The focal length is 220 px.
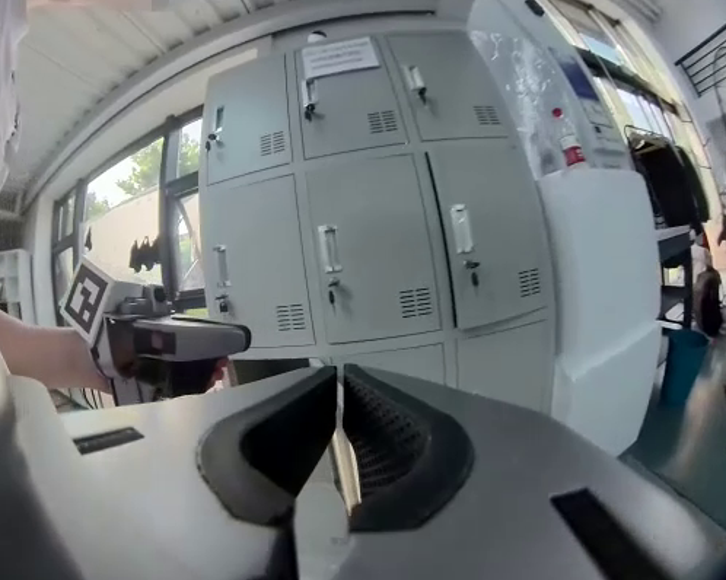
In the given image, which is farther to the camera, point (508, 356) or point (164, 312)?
point (508, 356)

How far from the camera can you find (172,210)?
47.38 inches

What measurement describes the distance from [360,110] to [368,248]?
1.194 ft

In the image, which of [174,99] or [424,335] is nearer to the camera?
[424,335]

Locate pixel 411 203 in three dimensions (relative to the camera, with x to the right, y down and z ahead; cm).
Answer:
(11.4, -19.4, 47.4)

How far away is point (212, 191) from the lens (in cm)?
47.5

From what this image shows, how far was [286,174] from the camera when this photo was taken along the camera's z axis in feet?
1.54

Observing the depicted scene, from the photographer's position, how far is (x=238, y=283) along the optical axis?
0.50 m

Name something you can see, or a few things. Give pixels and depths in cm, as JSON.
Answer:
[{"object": "lockers", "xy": [368, 235], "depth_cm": 48.2}]

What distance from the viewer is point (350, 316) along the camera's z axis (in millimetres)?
502

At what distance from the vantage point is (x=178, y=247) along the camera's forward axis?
1.28 m

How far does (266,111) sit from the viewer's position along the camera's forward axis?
451 millimetres

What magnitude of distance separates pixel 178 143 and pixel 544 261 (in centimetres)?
229.5

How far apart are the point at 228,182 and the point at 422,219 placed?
19.90 inches

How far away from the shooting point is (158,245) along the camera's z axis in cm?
121.6

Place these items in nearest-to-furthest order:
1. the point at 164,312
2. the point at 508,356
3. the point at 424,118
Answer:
the point at 164,312
the point at 424,118
the point at 508,356

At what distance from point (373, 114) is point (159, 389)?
66.4cm

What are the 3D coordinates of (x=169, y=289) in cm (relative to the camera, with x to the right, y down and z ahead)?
(-133.6, 3.6, 121.1)
